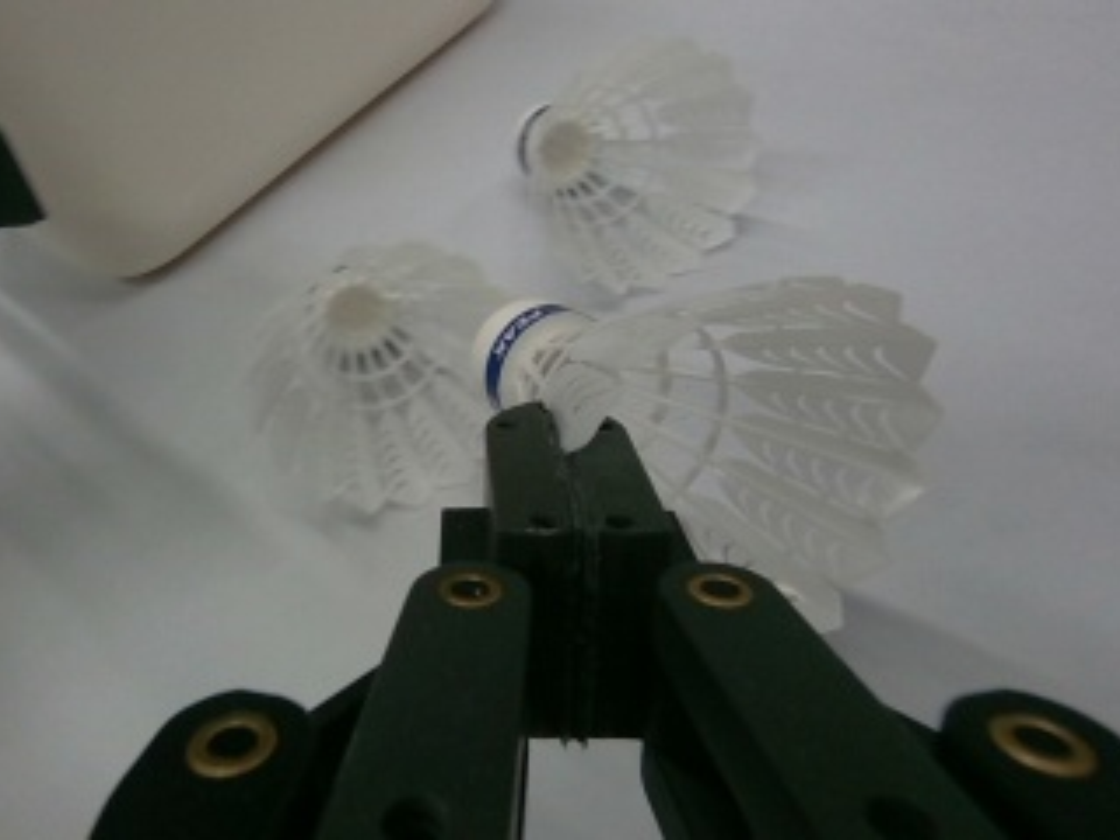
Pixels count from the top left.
Query: Is the white shuttlecock located at <638, 145> more than 30 mm wide, edge to edge? Reply YES or NO.
Result: YES
Query: Estimate the distance from the camera to the white shuttlecock located at <638, 145>. Use millimetres.
Result: 229
